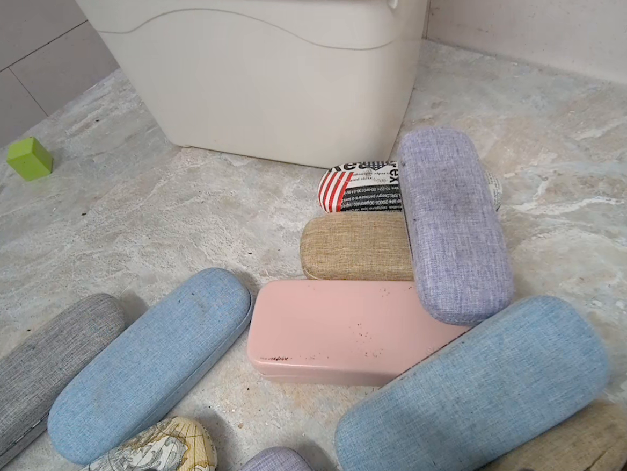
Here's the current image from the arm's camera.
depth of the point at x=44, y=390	27.1 centimeters
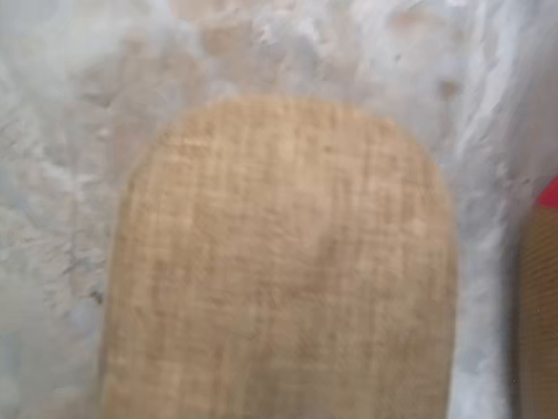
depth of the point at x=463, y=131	10.4 centimeters
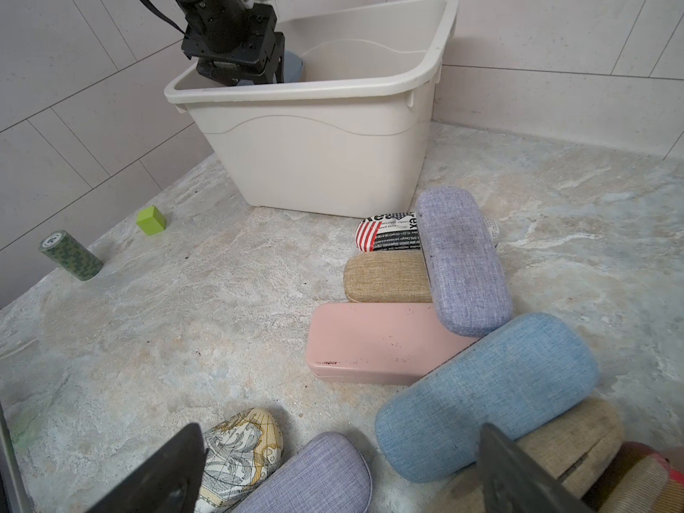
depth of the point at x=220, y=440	24.0 centimeters
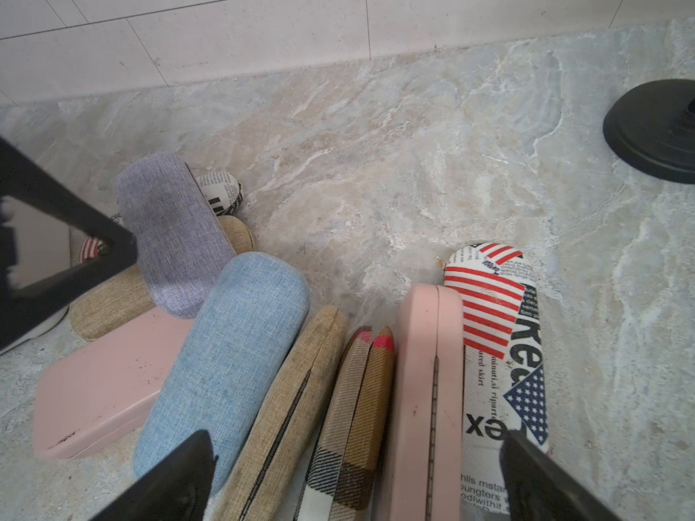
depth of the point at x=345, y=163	32.7 centimeters
